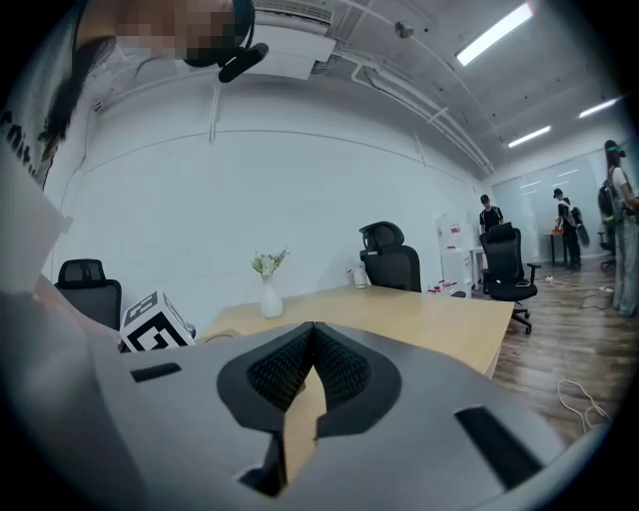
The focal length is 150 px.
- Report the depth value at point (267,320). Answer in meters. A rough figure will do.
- about 0.60 m
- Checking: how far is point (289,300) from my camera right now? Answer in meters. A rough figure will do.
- about 0.90 m
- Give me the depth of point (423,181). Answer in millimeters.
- about 1678 mm
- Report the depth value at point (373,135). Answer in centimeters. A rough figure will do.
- about 147 cm
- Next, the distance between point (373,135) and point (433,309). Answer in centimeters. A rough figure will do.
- about 191 cm
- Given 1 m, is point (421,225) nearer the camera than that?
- nope
